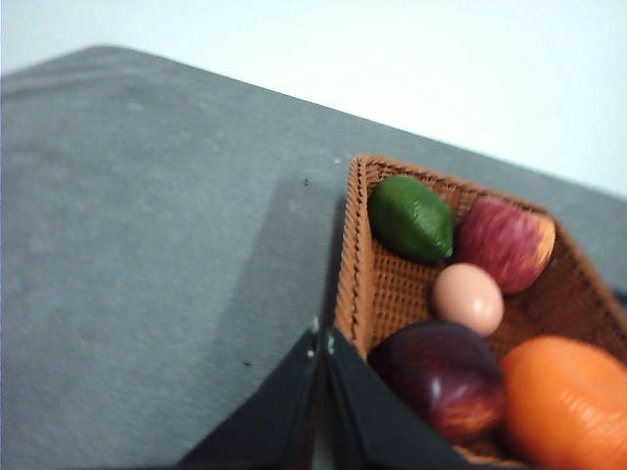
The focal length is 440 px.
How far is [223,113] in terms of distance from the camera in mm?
570

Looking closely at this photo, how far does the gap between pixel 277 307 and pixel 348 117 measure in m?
0.476

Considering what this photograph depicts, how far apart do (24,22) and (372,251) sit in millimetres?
667

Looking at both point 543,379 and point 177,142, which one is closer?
point 543,379

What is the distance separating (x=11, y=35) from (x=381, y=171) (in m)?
0.643

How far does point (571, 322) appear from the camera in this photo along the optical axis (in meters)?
0.322

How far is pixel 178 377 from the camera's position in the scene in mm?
239

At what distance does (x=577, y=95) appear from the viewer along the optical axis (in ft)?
2.228

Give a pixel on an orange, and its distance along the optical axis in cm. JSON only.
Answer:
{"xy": [565, 401], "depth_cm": 21.1}

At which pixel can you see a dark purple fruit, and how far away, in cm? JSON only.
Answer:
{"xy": [445, 378], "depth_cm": 19.8}

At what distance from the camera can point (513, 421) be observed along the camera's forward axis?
22.3cm

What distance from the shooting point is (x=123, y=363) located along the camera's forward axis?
0.236 m

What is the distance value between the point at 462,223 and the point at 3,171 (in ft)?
1.191

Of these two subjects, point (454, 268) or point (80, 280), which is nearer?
point (80, 280)

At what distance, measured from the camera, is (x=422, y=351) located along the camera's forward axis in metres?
0.207

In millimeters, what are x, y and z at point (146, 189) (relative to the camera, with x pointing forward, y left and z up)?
(377, 152, 38)

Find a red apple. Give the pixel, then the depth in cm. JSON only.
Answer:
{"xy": [505, 242], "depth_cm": 33.4}

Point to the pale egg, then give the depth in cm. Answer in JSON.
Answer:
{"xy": [468, 299], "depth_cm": 29.4}

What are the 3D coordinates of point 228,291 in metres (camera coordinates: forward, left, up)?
(0.303, 0.066, -0.039)

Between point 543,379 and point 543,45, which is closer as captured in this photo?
point 543,379

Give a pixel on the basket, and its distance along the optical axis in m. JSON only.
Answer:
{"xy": [392, 285], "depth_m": 0.341}

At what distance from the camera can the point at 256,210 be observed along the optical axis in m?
0.400
